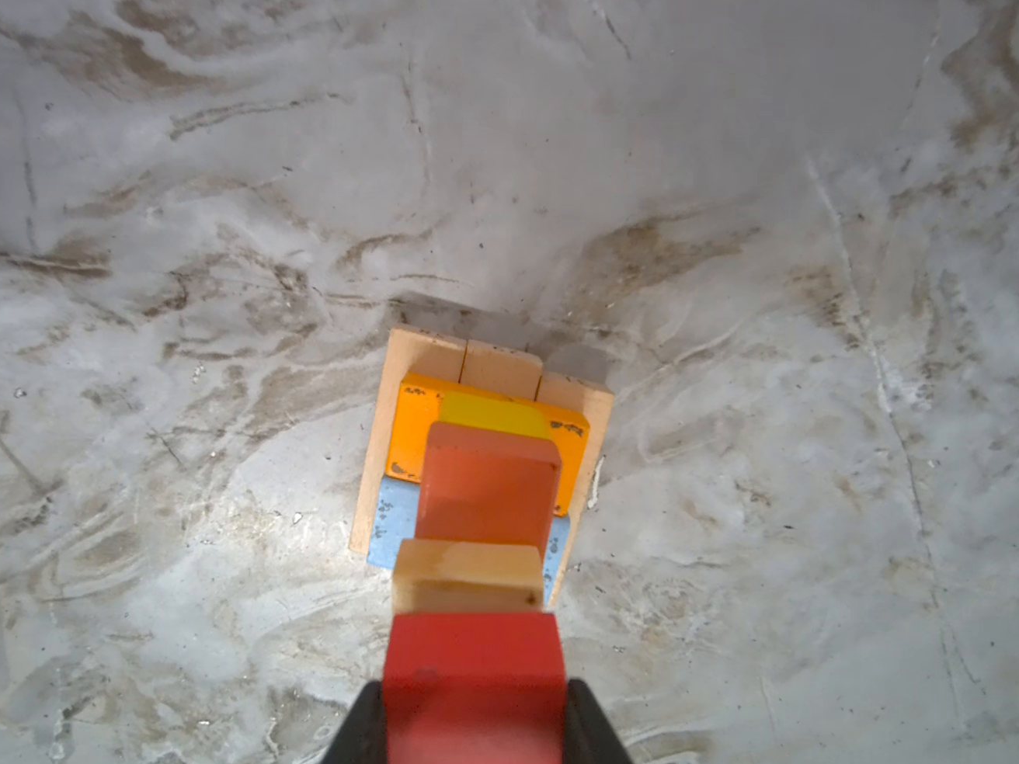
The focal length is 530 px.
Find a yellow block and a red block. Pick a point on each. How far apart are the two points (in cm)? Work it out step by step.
Yellow block: pixel (448, 574), depth ≈ 10.4 cm
Red block: pixel (474, 671), depth ≈ 8.6 cm
Gap in the image plane ≈ 1.1 cm
Depth gap = 10.4 − 8.6 = 1.8 cm
Straight-line distance = √(gap in the image plane² + depth gap²) = √(1.1² + 1.8²) = 2.1 cm
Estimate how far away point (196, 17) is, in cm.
15.4
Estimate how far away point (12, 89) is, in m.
0.159
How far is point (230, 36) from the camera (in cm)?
15.5
